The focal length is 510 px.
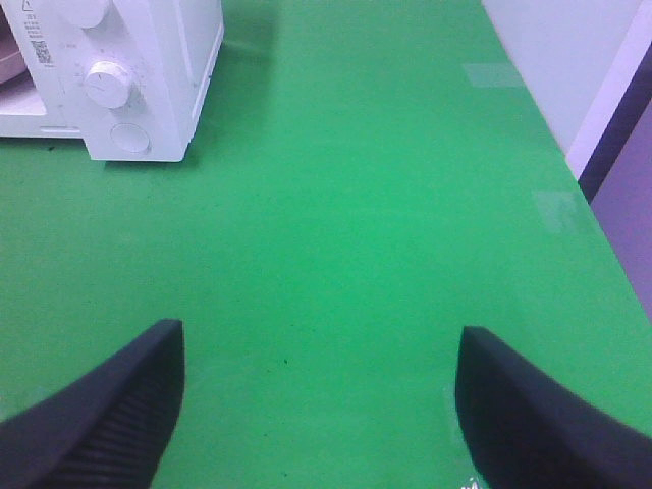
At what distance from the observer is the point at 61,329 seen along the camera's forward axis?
40.8cm

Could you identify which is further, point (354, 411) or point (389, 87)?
point (389, 87)

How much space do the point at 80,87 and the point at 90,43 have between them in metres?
0.045

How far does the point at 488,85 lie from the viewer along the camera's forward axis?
65.2cm

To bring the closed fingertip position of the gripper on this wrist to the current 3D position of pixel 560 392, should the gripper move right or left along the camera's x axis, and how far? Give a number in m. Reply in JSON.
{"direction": "right", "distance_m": 0.043}

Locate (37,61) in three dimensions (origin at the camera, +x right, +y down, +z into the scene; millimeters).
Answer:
(-243, -139, 432)

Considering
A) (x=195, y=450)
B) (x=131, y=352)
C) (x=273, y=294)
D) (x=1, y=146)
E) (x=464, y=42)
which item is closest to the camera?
(x=131, y=352)

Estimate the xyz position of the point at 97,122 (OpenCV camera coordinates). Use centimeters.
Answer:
(-21.3, -9.6, 47.7)

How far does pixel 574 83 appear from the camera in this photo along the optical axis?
0.557 m

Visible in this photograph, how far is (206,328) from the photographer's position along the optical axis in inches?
16.29

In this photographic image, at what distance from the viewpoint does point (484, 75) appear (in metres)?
0.665

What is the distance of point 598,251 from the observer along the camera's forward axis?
18.88 inches

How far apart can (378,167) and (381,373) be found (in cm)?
23.3

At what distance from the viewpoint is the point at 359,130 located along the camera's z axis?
1.916 ft

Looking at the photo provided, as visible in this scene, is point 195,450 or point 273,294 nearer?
point 195,450

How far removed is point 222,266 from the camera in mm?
454

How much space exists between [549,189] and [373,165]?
7.23 inches

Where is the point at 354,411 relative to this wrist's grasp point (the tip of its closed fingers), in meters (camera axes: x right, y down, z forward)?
(0.020, 0.103, 0.253)

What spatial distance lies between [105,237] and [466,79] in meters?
0.469

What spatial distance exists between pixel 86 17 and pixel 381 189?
29.9cm

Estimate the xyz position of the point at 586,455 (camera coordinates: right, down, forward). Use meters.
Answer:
(0.039, 0.034, 0.077)

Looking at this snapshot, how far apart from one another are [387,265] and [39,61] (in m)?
0.345

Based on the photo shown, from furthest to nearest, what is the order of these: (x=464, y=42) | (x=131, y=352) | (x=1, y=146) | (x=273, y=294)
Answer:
(x=464, y=42) → (x=1, y=146) → (x=273, y=294) → (x=131, y=352)

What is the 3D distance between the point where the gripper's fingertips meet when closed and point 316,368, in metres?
0.285

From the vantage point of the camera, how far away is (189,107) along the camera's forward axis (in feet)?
1.718

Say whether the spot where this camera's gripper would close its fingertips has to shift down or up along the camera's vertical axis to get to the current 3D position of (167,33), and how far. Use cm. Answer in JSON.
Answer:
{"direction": "up", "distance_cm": 19.9}

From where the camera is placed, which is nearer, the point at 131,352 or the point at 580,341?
the point at 131,352
